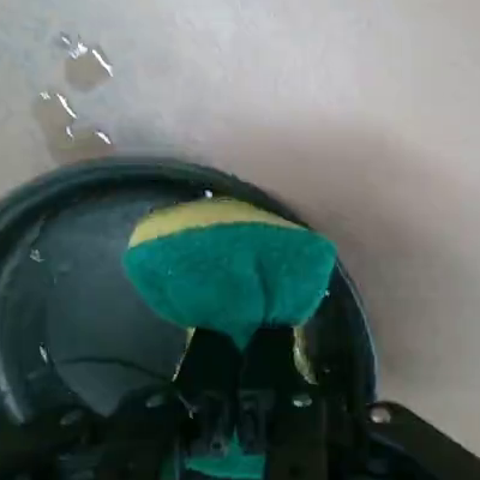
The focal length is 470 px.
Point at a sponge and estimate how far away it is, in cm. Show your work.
Pixel: (232, 273)
Edge pixels: (202, 327), (251, 206)
Size in the image = √((251 − 202)² + (327 − 206)²) = 131 px
Physical size ≈ 4.0 cm
Distance = focal length × physical size / size in the image = 470 × 4.0 / 131 = 14.4 cm
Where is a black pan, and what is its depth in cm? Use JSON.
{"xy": [89, 298], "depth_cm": 18.7}
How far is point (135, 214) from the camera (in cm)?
17.7
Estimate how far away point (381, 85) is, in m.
0.168
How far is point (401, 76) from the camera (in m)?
0.167
